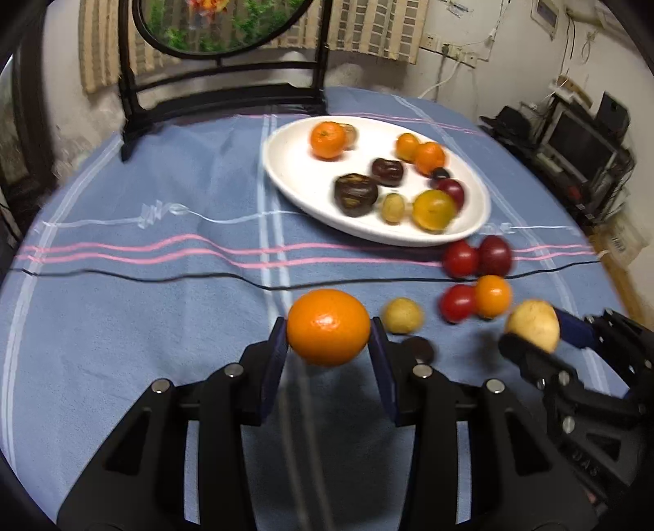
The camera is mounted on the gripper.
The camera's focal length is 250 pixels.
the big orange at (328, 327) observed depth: 10.0 centimeters.
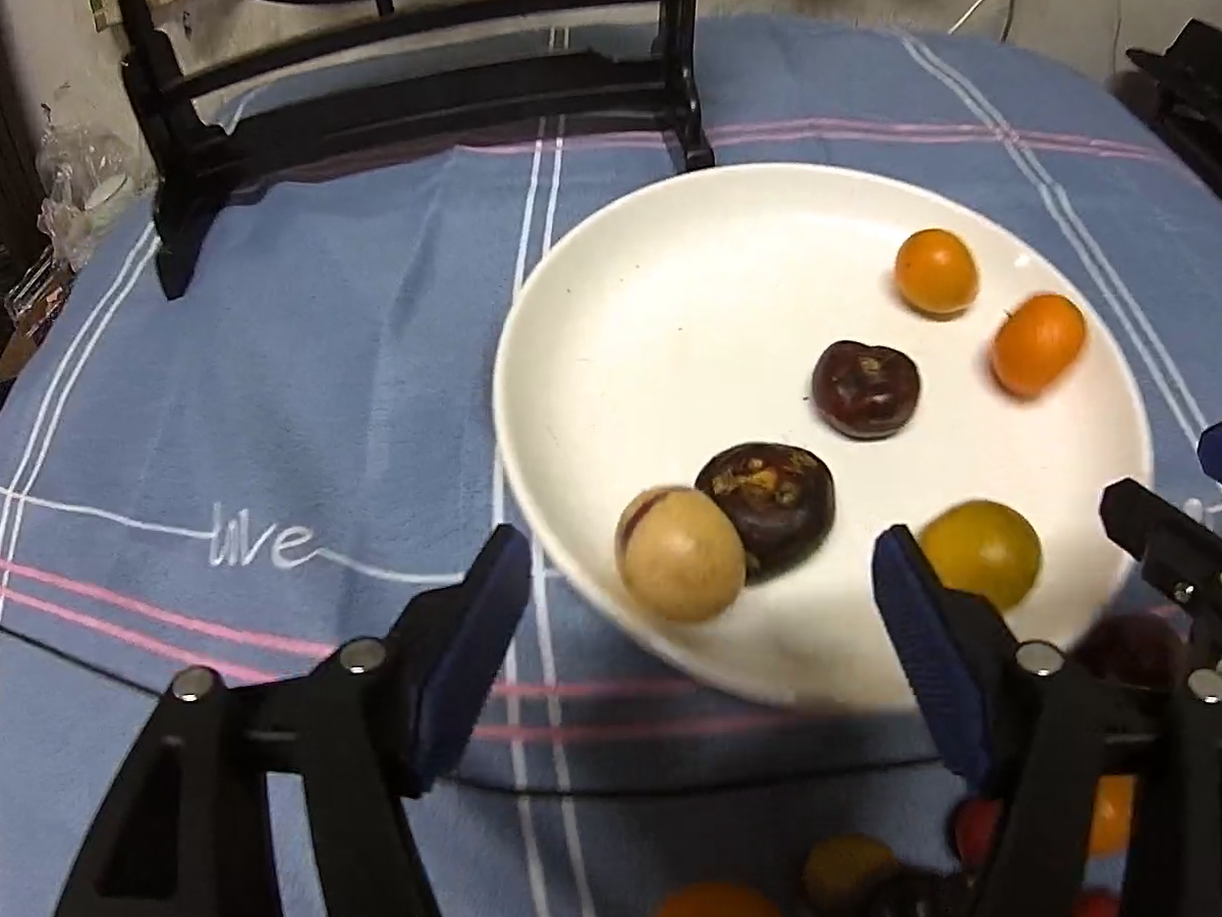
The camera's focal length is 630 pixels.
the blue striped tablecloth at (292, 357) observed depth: 25.0 centimeters.
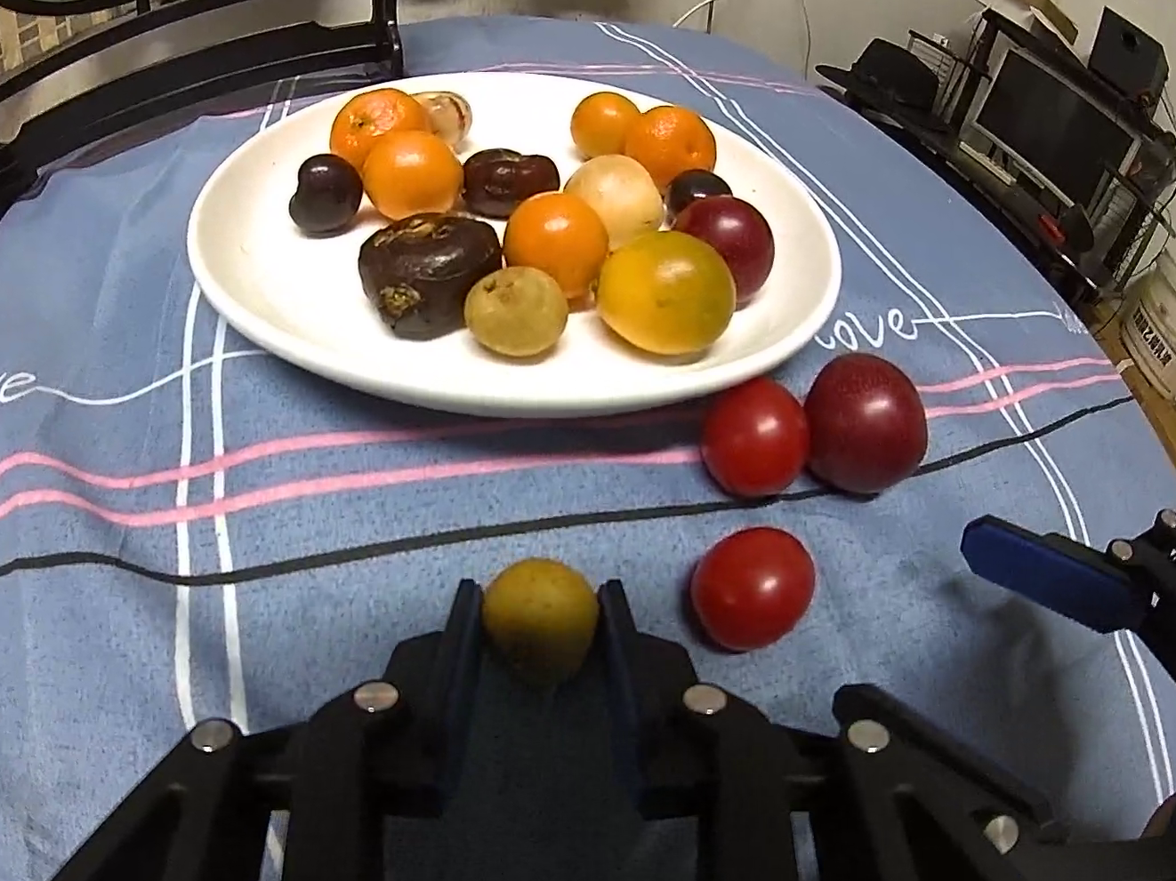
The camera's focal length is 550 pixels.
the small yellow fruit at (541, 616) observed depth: 10.5 centimeters.
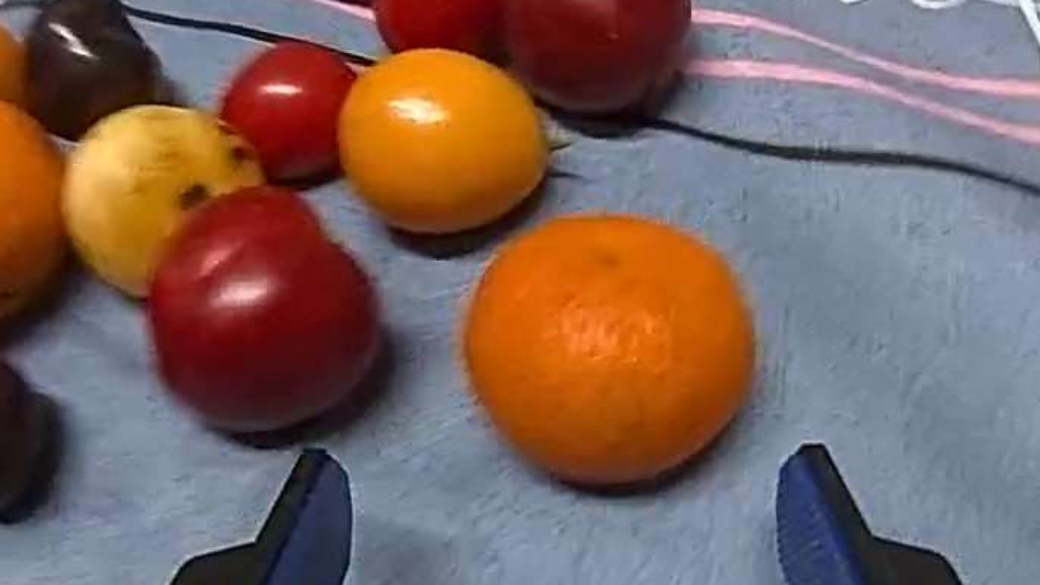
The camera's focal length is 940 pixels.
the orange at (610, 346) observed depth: 13.1 centimeters.
